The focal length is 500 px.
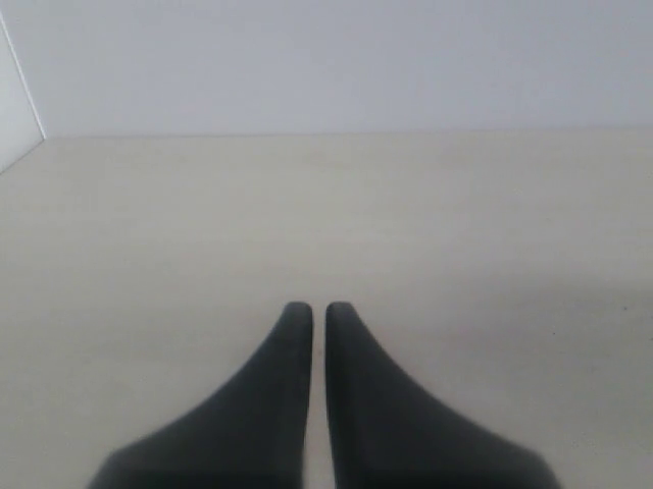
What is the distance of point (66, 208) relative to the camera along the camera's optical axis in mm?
553

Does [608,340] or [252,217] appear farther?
[252,217]

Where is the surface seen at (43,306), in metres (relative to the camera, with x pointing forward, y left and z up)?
(0.417, 0.231, -0.069)

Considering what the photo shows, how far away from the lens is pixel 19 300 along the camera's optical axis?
1.396 ft

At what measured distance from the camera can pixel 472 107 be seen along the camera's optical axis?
658mm

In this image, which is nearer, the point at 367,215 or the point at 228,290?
the point at 228,290

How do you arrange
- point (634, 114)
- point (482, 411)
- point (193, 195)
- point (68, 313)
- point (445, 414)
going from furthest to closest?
point (634, 114)
point (193, 195)
point (68, 313)
point (482, 411)
point (445, 414)

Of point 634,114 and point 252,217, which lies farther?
point 634,114

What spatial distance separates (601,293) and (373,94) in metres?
0.374

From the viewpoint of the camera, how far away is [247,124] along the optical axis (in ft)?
2.268

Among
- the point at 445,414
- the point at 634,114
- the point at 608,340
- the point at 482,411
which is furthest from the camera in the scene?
the point at 634,114

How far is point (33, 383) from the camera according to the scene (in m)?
0.349

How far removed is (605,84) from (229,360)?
56.8 centimetres

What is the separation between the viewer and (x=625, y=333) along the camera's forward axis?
0.360 metres

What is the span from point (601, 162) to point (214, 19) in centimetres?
48.5

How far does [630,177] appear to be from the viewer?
1.796 ft

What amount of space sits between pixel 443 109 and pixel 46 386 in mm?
536

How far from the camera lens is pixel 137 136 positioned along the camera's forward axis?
0.712 m

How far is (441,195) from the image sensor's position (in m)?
0.538

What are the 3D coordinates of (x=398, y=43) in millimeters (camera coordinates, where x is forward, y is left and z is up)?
(617, -90, 219)

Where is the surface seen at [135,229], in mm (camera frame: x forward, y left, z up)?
(510, 191, -8)

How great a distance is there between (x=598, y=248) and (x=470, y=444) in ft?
1.457

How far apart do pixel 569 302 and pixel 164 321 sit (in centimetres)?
31.4
